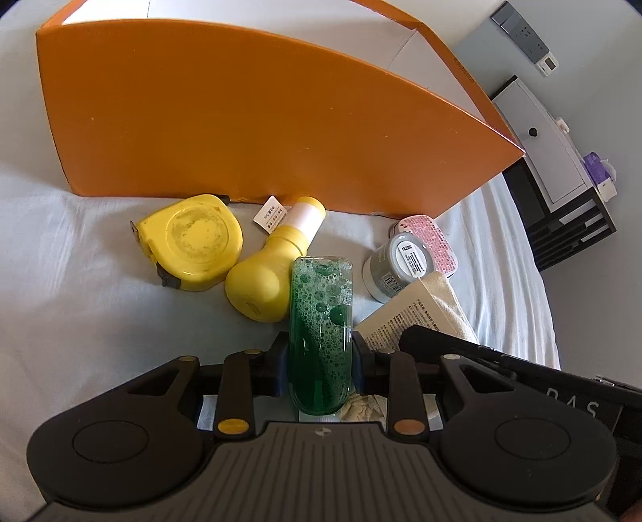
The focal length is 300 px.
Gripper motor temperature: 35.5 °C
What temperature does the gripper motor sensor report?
The gripper motor sensor reports 35.5 °C.

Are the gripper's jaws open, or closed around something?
Closed around an object

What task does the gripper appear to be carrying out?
It appears to be picking up or moving a green object, possibly to put it in the open box.

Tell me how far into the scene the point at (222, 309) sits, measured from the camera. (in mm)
Estimated at 155 millimetres.

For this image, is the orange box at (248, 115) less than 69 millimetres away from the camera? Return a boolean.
False

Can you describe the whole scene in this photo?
A black gripper holds a clear green bottle-like object full of bubbles above a bed or table covered in a pale sheet. Nearby are a yellow tape measure, a yellow bulb-shaped item, a small round container, a pink patterned item and a beige packet, with a large orange box behind them. In the background, a white cabinet with a dark round knob stands by a pale wall.

